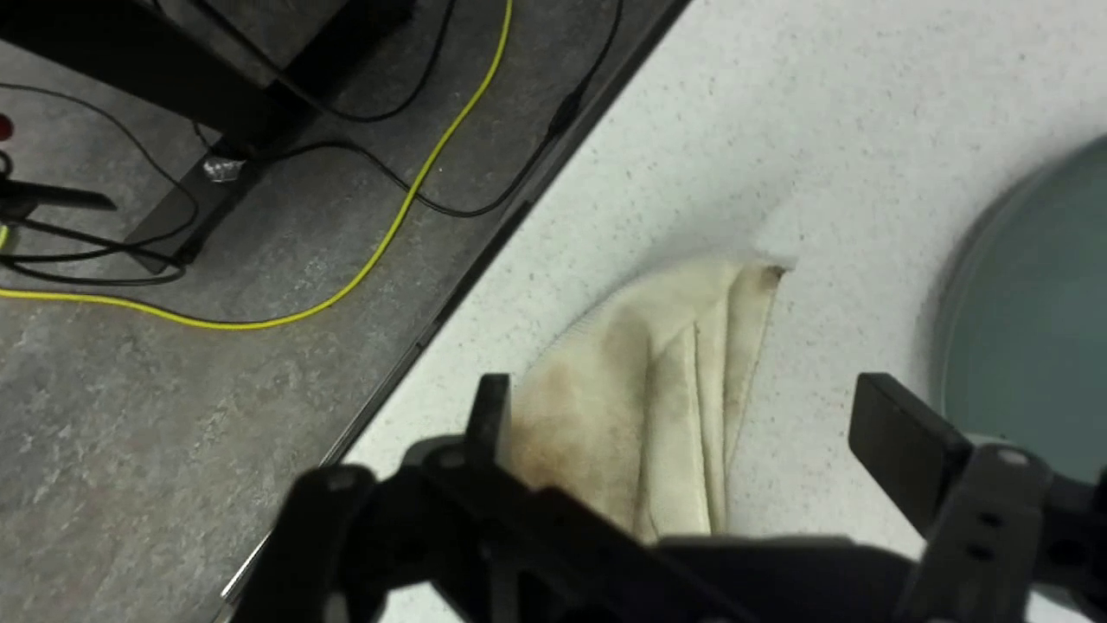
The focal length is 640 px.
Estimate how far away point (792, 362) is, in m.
0.320
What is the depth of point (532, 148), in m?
1.154
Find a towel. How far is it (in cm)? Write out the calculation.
Position in the image: (628, 405)
Edge pixels: (533, 366), (742, 411)
Size in the image = sqrt((742 - 533)^2 + (411 - 366)^2) = 214 px
Actual size ≈ 10.9 cm
Distance = focal length * actual size / size in the image = 640 * 10.9 / 214 = 32.6 cm
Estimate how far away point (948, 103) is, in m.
0.312
